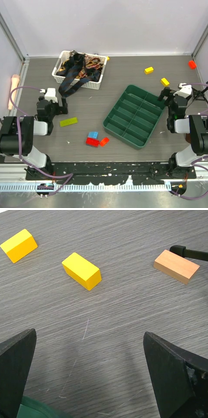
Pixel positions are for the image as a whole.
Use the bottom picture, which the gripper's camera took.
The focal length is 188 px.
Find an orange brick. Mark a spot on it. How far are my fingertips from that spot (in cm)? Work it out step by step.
Where the fingertips would meet: at (88, 335), depth ~ 14.9 cm
Orange brick: at (176, 266), depth ~ 23.9 cm
Forward = object depth - fingertip depth = 23.9 - 14.9 = 9.0 cm
Right of the fingertips ~ 11.1 cm
Down from the fingertips ~ -7.8 cm
Total distance = sqrt(forward**2 + right**2 + down**2) = sqrt(9.0**2 + 11.1**2 + (-7.8)**2) = 16.3 cm
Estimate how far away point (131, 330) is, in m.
0.224
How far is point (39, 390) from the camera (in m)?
0.210
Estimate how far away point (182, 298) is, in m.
0.231
